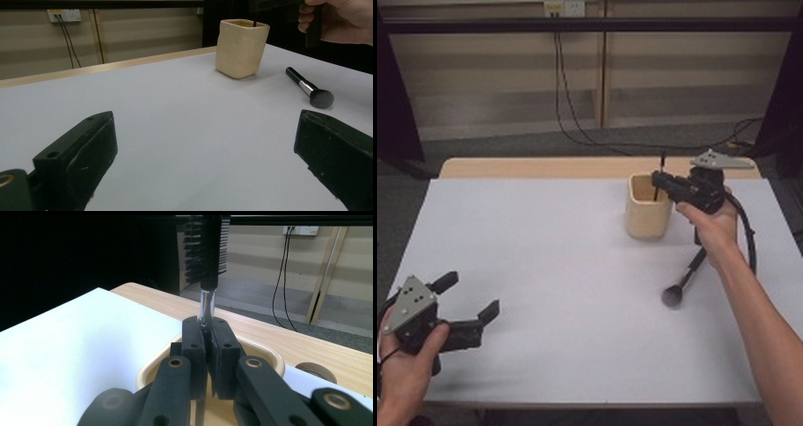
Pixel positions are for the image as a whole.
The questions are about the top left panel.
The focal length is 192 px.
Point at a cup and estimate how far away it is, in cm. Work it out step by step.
Pixel: (241, 47)
Endpoints: (217, 44), (262, 53)
Apparent size = √((262 − 217)² + (53 − 44)²) = 46 px
Actual size ≈ 9.6 cm
Distance from the camera = focal length × actual size ÷ apparent size = 192 × 9.6 ÷ 46 = 40.1 cm
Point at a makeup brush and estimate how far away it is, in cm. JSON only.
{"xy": [308, 88], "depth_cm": 37.3}
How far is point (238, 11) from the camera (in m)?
1.348
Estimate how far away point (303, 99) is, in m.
0.363
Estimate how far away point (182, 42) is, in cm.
186.1
